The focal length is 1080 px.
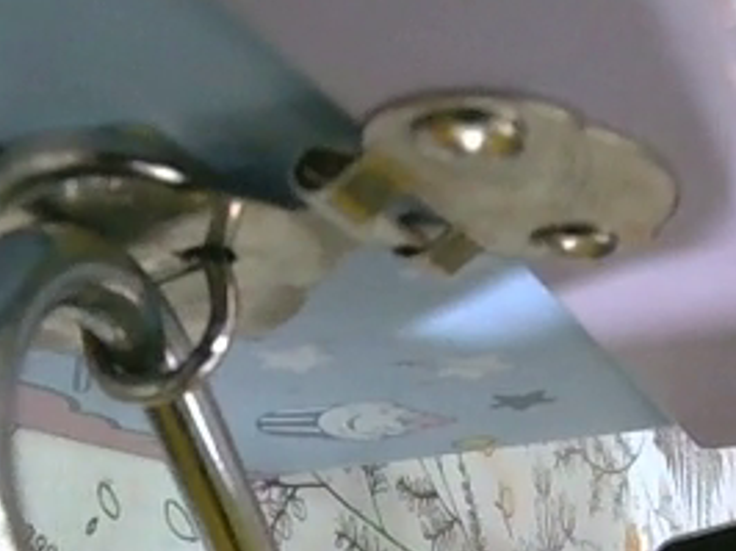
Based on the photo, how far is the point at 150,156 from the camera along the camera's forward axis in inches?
2.06

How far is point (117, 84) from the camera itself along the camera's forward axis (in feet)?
0.15

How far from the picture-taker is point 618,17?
0.137ft

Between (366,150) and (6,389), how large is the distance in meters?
0.02

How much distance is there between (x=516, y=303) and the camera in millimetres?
79

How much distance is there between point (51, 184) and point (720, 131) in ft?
0.10

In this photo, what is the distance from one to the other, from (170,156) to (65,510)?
0.228 ft

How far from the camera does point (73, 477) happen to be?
113mm

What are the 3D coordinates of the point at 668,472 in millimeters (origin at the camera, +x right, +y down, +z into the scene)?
(113, 74, 399)

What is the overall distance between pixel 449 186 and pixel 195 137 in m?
0.01

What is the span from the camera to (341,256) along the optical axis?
0.07 metres

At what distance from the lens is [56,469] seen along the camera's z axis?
4.38 inches

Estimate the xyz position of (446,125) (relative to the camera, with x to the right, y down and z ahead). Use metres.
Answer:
(0.003, -0.006, 0.047)

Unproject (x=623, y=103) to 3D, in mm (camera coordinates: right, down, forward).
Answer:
(11, -7, 47)

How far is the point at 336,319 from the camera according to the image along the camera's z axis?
80 mm

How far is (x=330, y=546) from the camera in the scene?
160 millimetres

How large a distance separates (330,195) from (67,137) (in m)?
0.01
